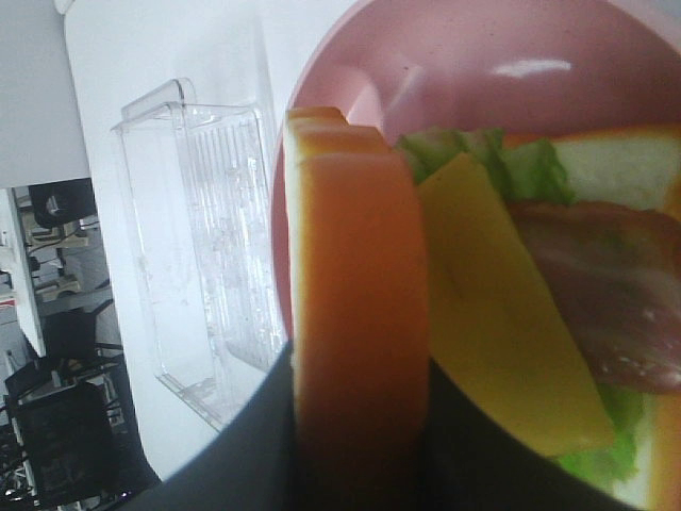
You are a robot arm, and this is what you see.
Could you estimate how much farther the surface at [19, 352] is from the camera than the surface at [104, 113] in inches? Digits only. 99.0
The surface at [158, 209] and the surface at [361, 417]: which is further from the camera? surface at [158, 209]
I need to know which of the surface at [442, 26] and the surface at [198, 425] is farther from the camera. surface at [198, 425]
What distance separates the surface at [20, 425] from the camera in inches? Digits only. 86.9
How much distance lies between the surface at [361, 417] and the surface at [104, 113], point to point in inches? Digits only. 22.9
How far is the surface at [442, 26] to the surface at [198, 425] in inches? Digits only. 17.9
